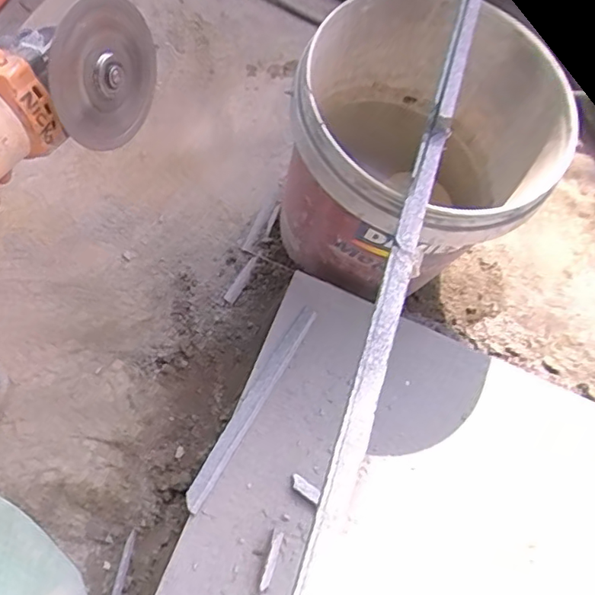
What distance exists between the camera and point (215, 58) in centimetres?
92.1

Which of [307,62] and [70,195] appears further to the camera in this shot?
[70,195]

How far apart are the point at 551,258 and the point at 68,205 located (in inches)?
29.39

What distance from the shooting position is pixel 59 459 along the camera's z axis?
0.683m

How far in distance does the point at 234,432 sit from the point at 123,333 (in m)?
0.234

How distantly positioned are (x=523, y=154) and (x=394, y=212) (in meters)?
0.256

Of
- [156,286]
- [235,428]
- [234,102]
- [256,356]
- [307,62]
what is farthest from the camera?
[234,102]

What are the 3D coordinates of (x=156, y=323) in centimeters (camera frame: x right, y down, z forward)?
(-19.6, 3.6, 77.0)

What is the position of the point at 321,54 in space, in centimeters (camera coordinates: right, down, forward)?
(2.9, -28.9, 65.9)

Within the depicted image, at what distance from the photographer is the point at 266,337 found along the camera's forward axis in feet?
2.307

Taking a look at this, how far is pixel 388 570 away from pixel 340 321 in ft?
0.901

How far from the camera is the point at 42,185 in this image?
0.797 metres

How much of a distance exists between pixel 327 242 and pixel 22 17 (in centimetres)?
87.1

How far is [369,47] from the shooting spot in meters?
0.681

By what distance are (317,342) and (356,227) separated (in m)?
0.155

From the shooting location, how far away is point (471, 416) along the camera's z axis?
2.230ft

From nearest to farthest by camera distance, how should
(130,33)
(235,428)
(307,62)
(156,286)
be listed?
(130,33), (307,62), (235,428), (156,286)

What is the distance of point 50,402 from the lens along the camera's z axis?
705 millimetres

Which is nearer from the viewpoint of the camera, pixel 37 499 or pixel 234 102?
pixel 37 499

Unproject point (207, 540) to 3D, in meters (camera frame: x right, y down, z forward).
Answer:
(-0.093, 0.250, 0.586)

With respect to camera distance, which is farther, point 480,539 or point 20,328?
point 20,328

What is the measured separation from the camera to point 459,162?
0.868 metres

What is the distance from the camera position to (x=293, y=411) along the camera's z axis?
647mm
